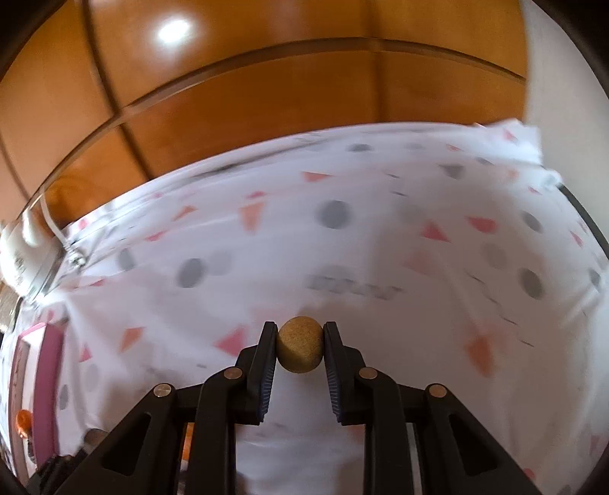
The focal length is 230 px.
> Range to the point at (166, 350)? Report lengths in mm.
152mm
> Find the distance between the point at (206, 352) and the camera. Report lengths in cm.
14.8cm
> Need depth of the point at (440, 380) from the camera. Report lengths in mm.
107mm
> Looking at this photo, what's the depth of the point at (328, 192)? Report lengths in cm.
20.0cm
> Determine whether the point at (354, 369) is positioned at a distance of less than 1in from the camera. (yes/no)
no
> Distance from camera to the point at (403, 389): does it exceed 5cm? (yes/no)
yes
